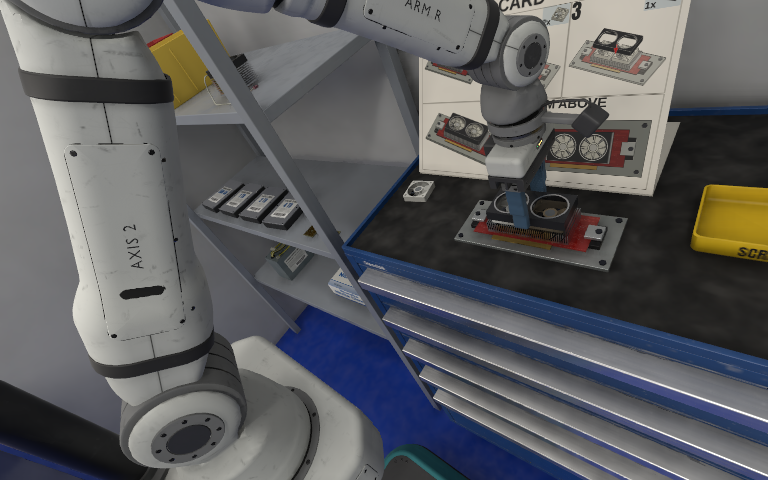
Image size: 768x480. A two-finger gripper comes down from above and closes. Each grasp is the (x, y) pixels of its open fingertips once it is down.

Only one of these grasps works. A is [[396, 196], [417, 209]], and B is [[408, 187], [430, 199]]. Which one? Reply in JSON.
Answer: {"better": "B", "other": "slips"}

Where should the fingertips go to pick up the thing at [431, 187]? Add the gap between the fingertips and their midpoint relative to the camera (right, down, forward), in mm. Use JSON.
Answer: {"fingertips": [[417, 207], [429, 179]], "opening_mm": 86, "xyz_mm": [79, -95, 768]}

